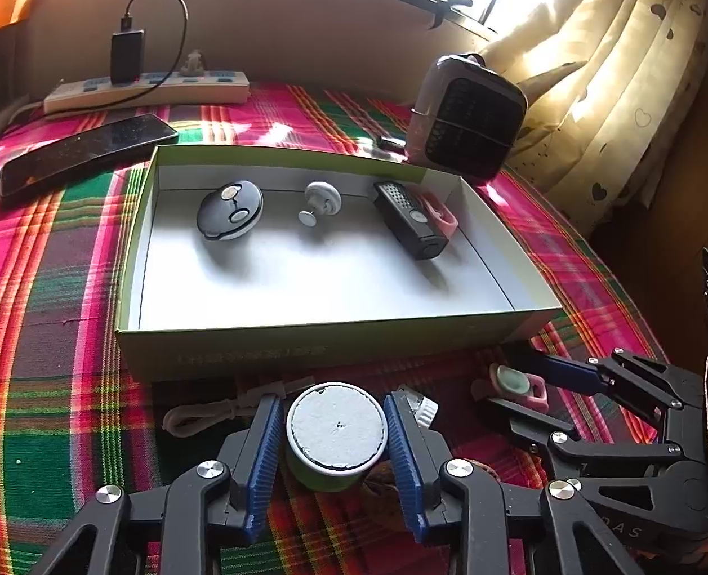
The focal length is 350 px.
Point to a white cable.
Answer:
(203, 416)

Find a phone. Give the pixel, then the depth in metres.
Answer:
[85, 154], 0.197 metres

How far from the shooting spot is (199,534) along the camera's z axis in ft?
0.17

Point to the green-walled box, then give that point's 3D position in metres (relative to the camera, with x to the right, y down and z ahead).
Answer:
(220,351), at (-0.049, 0.023, 0.120)

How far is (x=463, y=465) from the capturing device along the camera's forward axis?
0.08 metres

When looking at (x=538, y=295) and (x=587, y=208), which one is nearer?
(x=538, y=295)

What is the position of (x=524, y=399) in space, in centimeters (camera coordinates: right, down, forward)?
(8.9, 5.6, 15.8)

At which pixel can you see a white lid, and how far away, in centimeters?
(335,427), 10.6 centimeters

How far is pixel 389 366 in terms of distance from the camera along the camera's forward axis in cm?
16.9

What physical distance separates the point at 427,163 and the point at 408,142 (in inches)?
1.18

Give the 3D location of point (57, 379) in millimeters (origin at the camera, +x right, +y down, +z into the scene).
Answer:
(-129, 37, 106)

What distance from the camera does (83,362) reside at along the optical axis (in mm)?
116

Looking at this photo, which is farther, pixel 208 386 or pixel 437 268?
pixel 437 268

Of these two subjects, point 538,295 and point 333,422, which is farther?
point 538,295

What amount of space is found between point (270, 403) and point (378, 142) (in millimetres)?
342

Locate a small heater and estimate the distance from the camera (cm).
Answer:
(471, 120), 30.9 cm

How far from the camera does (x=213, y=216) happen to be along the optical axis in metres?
0.18

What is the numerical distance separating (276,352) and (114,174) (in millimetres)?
201

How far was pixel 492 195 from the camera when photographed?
385 mm

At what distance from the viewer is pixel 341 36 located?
0.46 meters

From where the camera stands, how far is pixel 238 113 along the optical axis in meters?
0.33

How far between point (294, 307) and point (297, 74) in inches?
19.13

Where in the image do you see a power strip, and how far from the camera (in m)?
(147, 92), 0.293 m
